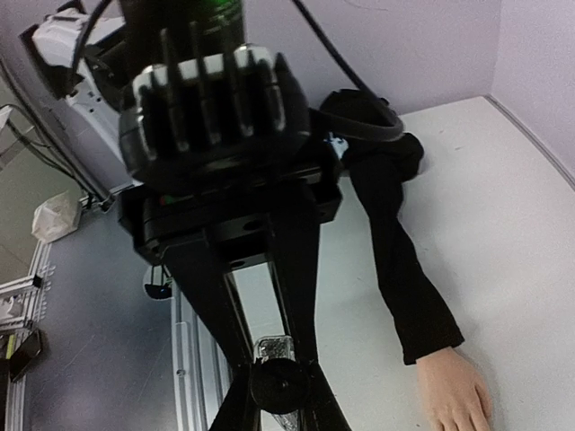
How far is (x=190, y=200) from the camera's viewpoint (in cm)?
12.0

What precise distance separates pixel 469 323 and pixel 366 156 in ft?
1.02

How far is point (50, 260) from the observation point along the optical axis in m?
0.66

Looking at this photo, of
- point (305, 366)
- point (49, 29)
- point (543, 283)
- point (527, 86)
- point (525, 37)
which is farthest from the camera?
point (527, 86)

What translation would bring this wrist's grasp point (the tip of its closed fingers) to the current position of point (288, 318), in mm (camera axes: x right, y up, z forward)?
(1, 12, 21)

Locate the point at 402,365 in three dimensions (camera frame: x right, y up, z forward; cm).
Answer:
(16.2, -19.9, 35.9)

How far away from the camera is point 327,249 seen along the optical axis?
498mm

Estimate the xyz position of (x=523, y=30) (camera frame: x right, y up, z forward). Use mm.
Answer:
(531, 406, 446)

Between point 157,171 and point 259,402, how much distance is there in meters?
0.06

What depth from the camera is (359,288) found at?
44.3 cm

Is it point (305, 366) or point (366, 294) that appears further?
point (366, 294)

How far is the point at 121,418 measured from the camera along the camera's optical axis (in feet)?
1.25

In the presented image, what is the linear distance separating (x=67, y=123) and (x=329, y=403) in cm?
71.7

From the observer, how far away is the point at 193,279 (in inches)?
4.39

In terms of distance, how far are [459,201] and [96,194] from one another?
2.648 ft

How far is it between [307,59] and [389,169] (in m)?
0.27

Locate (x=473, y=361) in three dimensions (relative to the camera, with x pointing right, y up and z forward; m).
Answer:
(0.261, -0.196, 0.331)

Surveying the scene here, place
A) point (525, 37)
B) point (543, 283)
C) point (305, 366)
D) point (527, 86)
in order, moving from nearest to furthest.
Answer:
point (305, 366), point (543, 283), point (525, 37), point (527, 86)

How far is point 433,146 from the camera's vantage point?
58.0 cm

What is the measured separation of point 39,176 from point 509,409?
1.81m

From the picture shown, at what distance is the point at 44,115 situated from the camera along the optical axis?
1.627 feet

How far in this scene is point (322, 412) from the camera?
0.210 ft

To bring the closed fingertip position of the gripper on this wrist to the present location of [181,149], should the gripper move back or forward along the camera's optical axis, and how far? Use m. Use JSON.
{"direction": "back", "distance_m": 0.035}

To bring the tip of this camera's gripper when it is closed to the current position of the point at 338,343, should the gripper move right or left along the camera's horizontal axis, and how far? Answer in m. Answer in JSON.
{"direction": "right", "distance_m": 0.077}

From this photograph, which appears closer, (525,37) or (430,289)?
(430,289)

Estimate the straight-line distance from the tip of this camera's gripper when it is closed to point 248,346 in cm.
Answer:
2.4

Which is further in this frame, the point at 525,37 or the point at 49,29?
the point at 525,37
